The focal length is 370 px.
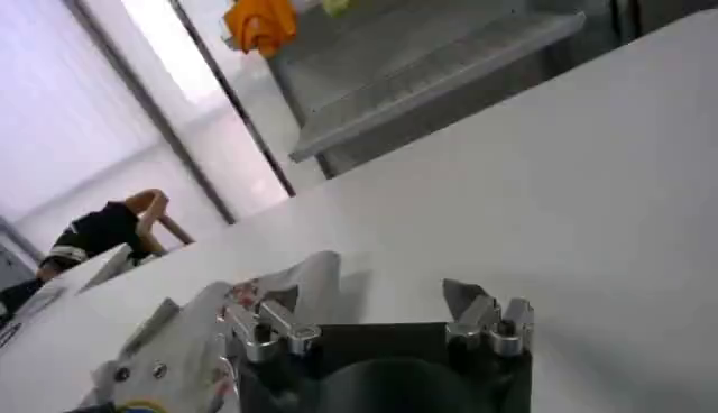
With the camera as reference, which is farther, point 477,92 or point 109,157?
point 109,157

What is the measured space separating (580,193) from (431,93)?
0.816 m

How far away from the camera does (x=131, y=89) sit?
5.552 feet

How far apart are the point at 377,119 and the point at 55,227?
2.122m

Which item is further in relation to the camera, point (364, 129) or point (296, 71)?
point (296, 71)

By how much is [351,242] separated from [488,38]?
41.13 inches

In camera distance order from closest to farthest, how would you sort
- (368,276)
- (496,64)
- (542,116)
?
(368,276) < (542,116) < (496,64)

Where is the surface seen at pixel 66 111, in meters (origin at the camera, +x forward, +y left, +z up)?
(1.781, 1.439, 0.493)

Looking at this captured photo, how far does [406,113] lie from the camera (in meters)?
1.431

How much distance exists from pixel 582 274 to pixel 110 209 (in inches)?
79.95

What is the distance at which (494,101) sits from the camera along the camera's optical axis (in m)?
1.396

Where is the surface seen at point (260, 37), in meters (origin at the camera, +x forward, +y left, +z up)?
(0.999, 0.278, 0.475)

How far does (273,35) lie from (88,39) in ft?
3.879

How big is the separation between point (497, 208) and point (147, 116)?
1.885m

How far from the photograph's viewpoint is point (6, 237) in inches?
85.83

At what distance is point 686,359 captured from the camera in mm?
179

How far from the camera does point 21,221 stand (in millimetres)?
2119

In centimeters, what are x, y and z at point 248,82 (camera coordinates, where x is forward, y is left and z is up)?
(163.2, 50.7, 57.6)

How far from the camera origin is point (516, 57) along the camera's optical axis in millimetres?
1012

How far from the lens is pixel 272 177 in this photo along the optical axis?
1.874 metres

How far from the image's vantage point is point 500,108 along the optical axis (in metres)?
0.544

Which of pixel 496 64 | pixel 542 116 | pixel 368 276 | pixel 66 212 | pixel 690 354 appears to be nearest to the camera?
pixel 690 354
